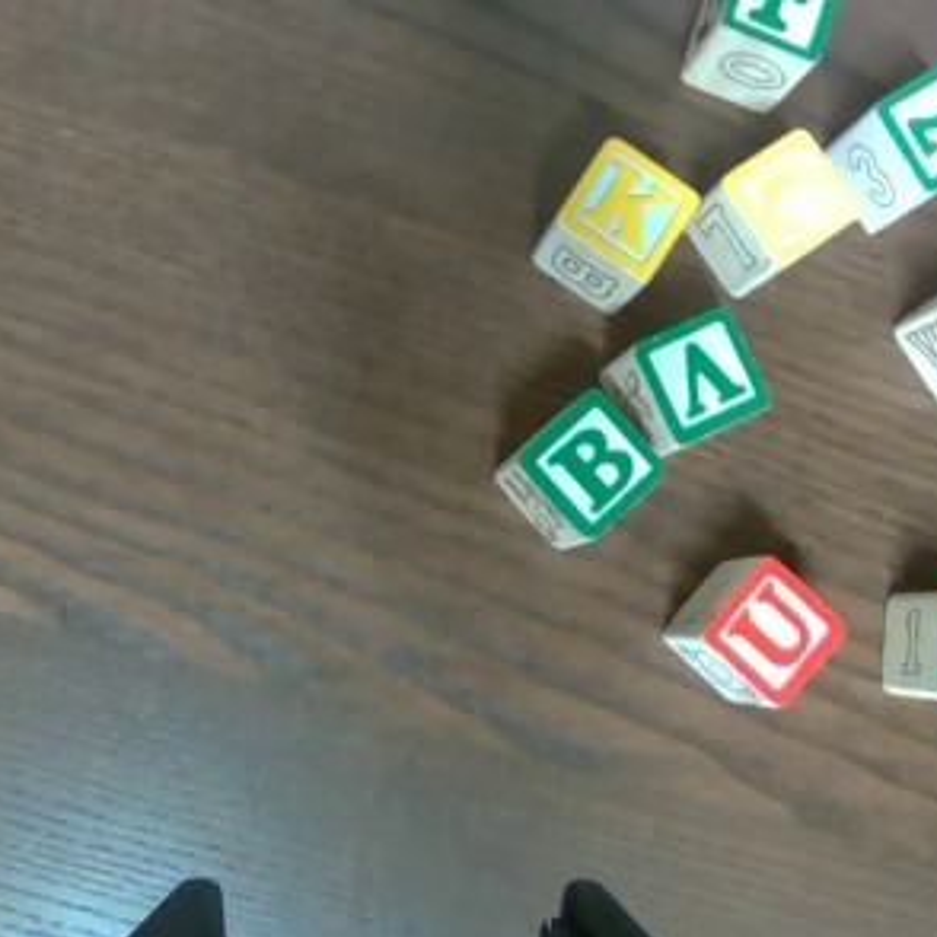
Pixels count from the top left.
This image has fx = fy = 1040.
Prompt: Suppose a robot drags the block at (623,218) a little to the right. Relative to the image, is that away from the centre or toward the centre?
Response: away from the centre

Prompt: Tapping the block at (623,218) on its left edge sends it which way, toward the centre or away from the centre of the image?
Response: away from the centre

